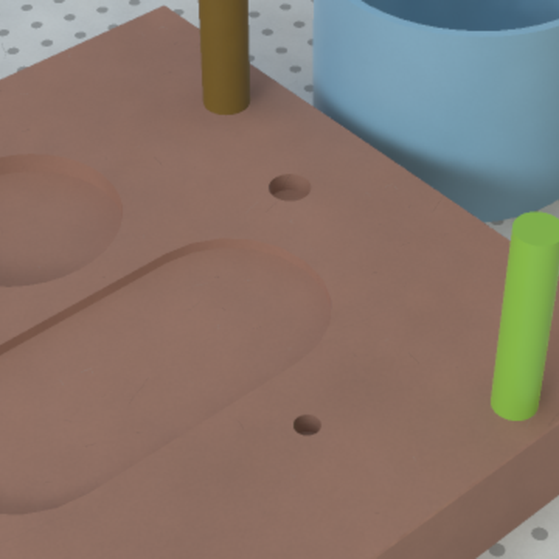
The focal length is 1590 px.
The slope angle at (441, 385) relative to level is 0 deg.
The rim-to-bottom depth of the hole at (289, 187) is 0.5 cm.
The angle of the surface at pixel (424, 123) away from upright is 0 deg.
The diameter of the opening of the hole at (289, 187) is 1.1 cm.
